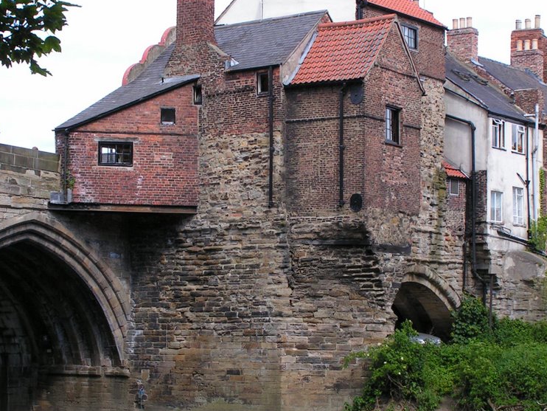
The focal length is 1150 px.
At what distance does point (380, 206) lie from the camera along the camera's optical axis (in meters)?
28.9

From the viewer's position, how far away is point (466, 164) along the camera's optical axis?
3514 cm

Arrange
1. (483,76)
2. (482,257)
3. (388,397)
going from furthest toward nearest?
(483,76)
(482,257)
(388,397)

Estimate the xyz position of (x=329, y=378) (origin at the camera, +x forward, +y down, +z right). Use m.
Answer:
(28.06, 4.22, 1.36)

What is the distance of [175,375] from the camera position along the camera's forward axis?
1167 inches

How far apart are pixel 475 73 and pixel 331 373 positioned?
1679 centimetres

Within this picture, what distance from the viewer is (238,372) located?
93.9ft

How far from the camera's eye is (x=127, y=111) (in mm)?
29668

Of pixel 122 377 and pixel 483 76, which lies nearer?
pixel 122 377

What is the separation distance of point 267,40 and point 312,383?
29.9 feet

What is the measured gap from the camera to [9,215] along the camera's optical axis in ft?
91.0

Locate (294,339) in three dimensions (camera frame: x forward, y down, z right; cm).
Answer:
(2828, 330, 52)

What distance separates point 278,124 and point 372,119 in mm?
2367

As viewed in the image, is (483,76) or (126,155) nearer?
(126,155)

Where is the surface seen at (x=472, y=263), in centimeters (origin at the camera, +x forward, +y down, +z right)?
(3414, 173, 591)

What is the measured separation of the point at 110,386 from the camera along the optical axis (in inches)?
1209

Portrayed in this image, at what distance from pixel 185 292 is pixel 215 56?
6210 millimetres

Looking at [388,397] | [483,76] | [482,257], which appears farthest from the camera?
[483,76]

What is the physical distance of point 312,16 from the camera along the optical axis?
3084cm

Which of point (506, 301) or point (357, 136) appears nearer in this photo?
point (357, 136)

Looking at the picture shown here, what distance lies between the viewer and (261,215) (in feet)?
94.7

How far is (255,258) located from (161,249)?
2958mm

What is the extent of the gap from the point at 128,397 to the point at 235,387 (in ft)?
11.2
